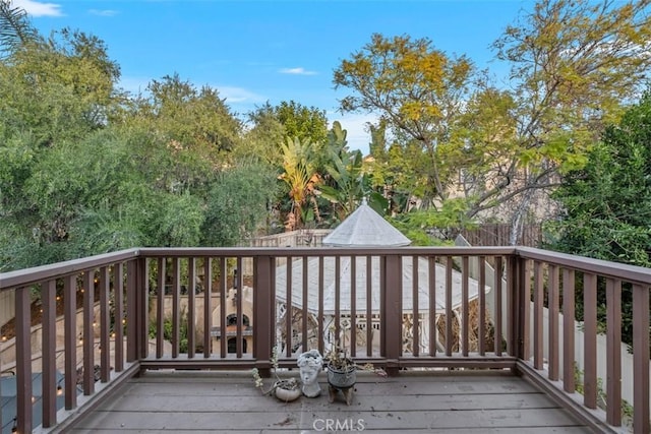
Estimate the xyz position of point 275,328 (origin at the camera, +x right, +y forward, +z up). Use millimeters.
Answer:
(-337, 2312, -748)

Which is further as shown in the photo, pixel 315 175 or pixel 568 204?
pixel 315 175

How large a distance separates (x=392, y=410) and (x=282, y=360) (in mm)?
756

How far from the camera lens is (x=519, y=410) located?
1.88 meters

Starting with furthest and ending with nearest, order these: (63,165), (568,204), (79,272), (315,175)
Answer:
(315,175) > (63,165) > (568,204) > (79,272)

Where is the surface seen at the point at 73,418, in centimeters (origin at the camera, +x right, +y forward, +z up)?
(-122, 168, -98)

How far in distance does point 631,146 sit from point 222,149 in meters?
6.62

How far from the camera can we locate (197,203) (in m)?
6.21

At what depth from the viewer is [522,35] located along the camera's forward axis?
5395 mm

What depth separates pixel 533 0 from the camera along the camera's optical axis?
5.19 meters

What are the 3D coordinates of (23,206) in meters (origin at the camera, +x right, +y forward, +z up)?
(-4.66, 5.34, 0.16)

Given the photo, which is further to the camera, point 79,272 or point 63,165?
point 63,165

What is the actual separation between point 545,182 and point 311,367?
19.8ft

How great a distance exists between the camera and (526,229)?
21.9 ft

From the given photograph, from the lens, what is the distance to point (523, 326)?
2.28 metres

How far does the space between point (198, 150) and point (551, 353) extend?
6.40 m

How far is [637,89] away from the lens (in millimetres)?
5051

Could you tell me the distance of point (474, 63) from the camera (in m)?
6.00

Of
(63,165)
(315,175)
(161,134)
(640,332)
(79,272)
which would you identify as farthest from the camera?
(315,175)

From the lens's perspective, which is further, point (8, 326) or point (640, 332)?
point (8, 326)

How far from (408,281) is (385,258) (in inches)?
53.0

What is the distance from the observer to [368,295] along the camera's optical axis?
7.55 ft

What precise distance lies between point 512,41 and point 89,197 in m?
7.21
